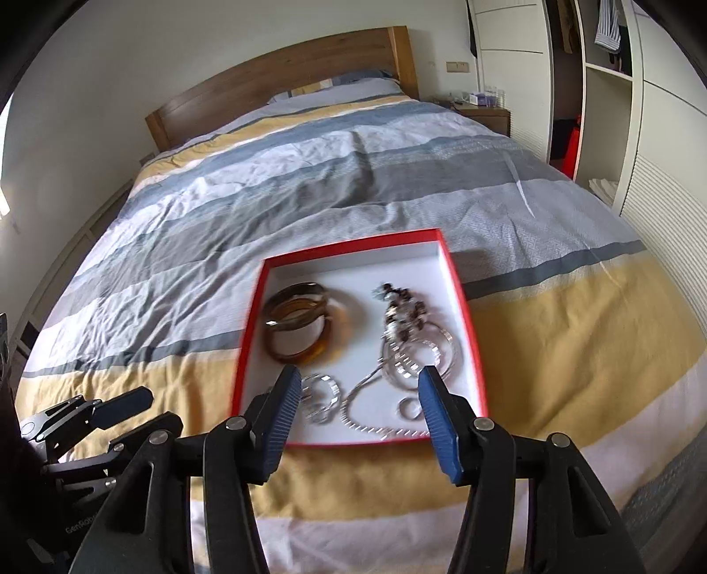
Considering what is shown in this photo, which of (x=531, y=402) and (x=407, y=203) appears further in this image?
(x=407, y=203)

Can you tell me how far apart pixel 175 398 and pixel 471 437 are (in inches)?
12.14

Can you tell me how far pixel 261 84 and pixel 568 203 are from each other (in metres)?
1.780

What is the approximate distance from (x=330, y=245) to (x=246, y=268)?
5.91 inches

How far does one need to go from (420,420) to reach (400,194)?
1.088 ft

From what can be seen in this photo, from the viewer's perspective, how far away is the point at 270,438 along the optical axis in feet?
0.243

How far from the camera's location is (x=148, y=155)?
55.54 inches

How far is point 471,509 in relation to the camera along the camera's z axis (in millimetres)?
46

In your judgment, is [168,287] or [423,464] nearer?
[423,464]

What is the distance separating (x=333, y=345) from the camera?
263mm

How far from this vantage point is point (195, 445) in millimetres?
68

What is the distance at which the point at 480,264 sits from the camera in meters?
0.281

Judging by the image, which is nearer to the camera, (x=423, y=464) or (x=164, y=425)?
(x=164, y=425)

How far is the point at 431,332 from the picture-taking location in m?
0.248

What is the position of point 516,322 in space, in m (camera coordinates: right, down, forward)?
(0.149, 0.020, 0.229)

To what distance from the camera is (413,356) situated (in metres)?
0.238

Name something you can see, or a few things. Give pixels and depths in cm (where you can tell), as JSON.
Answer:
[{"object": "nightstand", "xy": [483, 115], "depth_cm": 122.4}, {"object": "built-in wardrobe", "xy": [619, 88]}, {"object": "bed", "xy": [309, 176], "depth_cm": 52.7}, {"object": "tray", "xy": [454, 285], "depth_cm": 23.9}]

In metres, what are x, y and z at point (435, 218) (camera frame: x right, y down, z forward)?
(0.102, -0.112, 0.345)
